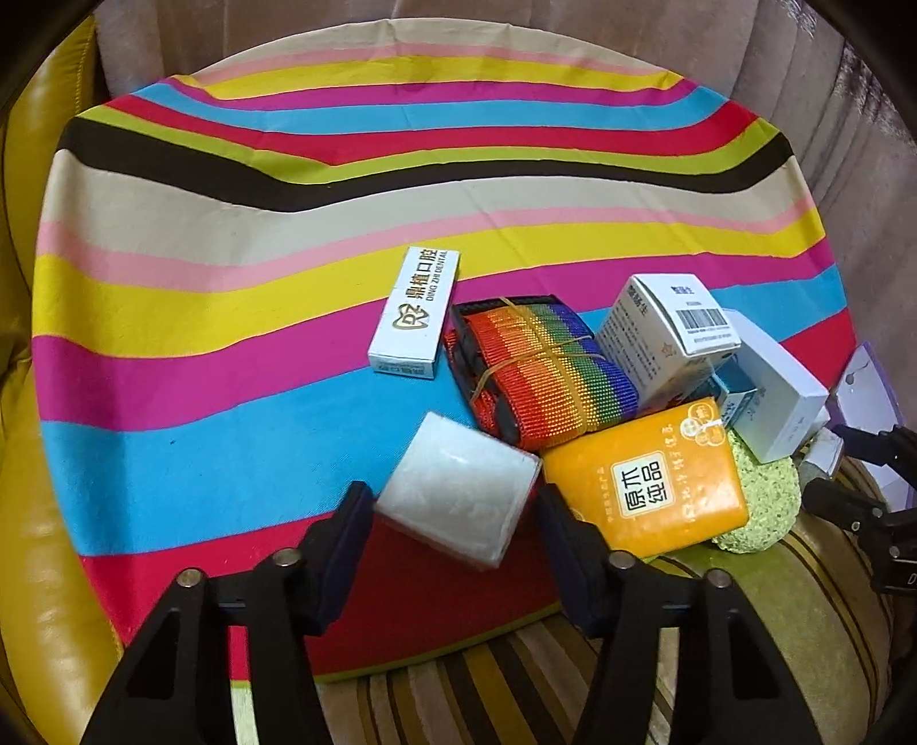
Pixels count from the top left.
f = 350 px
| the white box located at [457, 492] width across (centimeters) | 4 |
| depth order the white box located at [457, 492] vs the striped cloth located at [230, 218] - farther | striped cloth |
